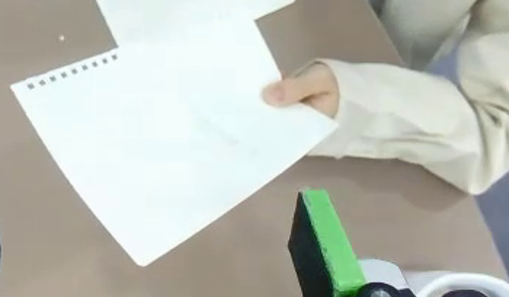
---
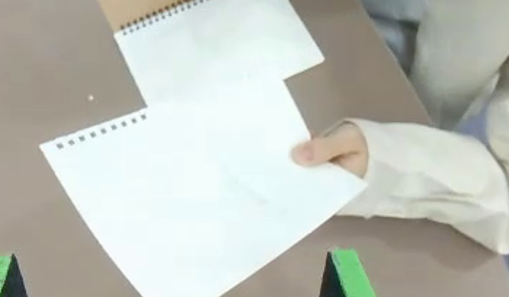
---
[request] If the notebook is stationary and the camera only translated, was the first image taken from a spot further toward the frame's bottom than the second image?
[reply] yes
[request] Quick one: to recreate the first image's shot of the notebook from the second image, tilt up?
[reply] no
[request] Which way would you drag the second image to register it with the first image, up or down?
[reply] up
